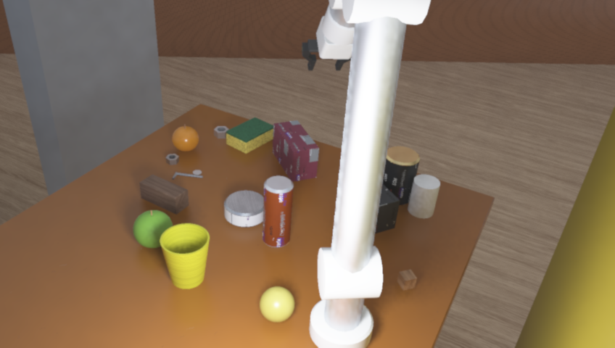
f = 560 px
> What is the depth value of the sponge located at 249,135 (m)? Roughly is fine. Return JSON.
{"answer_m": 1.33}
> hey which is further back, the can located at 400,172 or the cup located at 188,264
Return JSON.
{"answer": "can"}
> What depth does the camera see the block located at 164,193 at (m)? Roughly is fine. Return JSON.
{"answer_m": 1.11}
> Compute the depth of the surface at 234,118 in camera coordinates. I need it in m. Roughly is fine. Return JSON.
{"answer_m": 1.47}
